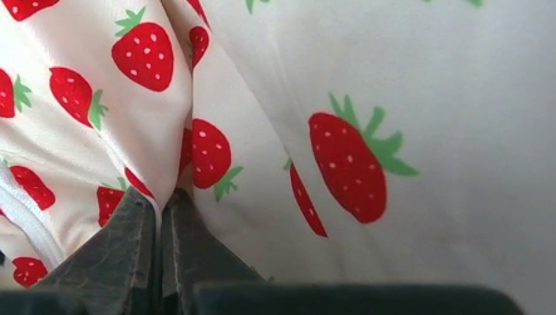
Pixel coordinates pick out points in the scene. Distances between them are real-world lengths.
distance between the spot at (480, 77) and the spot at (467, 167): 1.2 centimetres
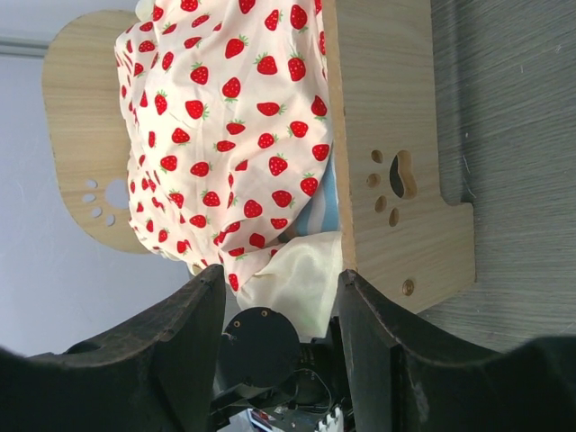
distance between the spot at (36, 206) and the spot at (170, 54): 66.4 centimetres
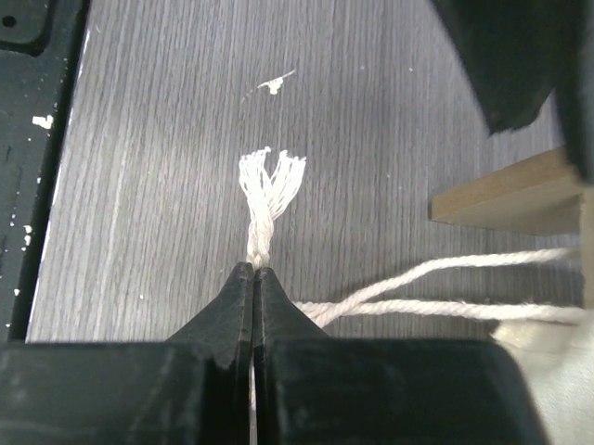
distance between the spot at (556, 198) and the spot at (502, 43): 10.0 centimetres
